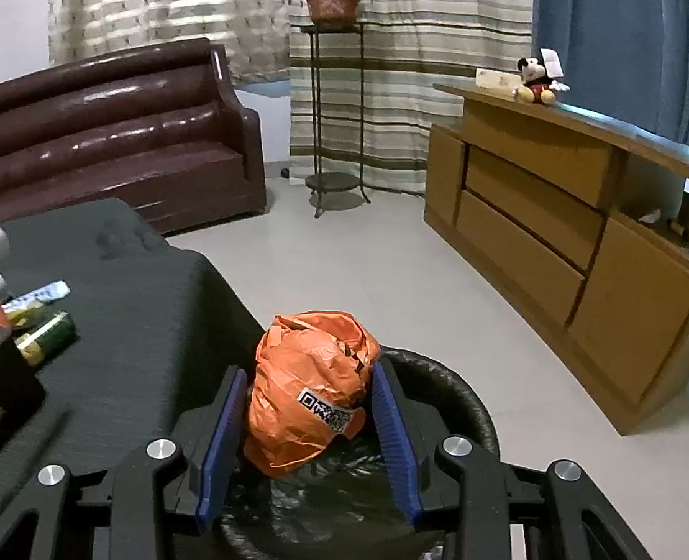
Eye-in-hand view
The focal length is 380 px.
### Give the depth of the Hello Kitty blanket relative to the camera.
Not in frame

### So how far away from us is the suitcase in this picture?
Not visible

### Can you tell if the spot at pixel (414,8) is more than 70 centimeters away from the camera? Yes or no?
Yes

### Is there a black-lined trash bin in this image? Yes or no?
Yes

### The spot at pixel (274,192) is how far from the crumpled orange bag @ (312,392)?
212.4 centimeters

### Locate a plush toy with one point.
(538,81)

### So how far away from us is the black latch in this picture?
No black latch in view

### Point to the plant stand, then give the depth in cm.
(337,112), 191.9 centimeters

